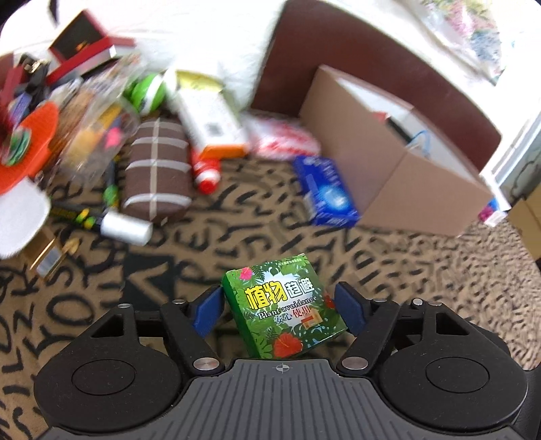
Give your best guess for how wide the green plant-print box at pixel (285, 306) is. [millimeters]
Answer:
~53 millimeters.
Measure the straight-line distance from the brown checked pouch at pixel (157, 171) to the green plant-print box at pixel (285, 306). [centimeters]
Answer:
~15.6 centimeters.
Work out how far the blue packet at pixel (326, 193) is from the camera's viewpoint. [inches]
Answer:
~11.5 inches.
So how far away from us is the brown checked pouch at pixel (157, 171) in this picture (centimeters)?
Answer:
~19.5 centimeters.
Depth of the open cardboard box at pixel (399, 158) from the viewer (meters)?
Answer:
~0.231 meters.
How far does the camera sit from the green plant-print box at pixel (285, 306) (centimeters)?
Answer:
~13.2 centimeters.
